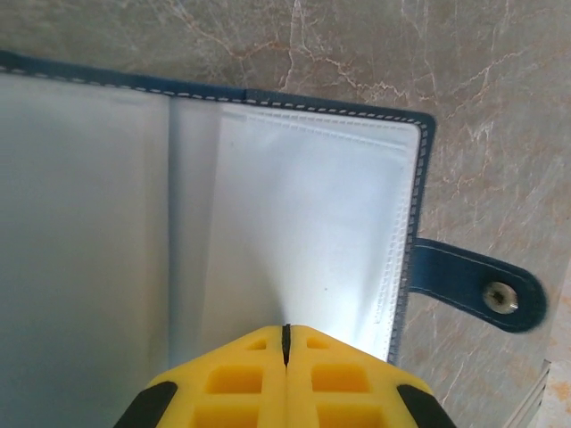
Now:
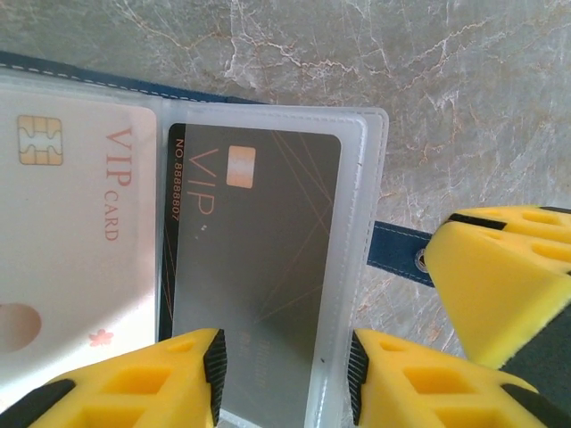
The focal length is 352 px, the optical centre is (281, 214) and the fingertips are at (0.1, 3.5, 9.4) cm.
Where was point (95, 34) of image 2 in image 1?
[136, 33]
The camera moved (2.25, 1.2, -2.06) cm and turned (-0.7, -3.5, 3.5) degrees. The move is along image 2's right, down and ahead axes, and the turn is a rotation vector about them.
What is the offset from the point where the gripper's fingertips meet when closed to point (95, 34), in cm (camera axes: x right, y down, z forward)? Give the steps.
Same point in image 1: (136, 33)
Lens distortion: small
With the camera's turn undone = (136, 33) rotated by (0.7, 3.5, -3.5) degrees = (149, 40)
Shift in x = 149 − 95 = 54 px
Pixels from centre = 149 − 281 = -132 px
Depth = (focal length × move right − pixels from centre × move ahead) ÷ shift = (352 × 2.25 − (-132) × (-2.06)) ÷ 54 = (792 − 271.92) ÷ 54 = 520.08 ÷ 54 = 9.6 cm
Right of the camera = (x − centre x) × depth ÷ focal length = (95 − 281) × 9.6 ÷ 352 = -5.1 cm
Down from the camera = (y − centre y) × depth ÷ focal length = (34 − 214) × 9.6 ÷ 352 = -4.9 cm
Offset = (right, down, depth) − fingertips = (-5.1, -4.9, 9.6) − (0.1, 3.5, 9.4) = (-5.2, -8.4, 0.2) cm
Is that point where the fingertips would close? no
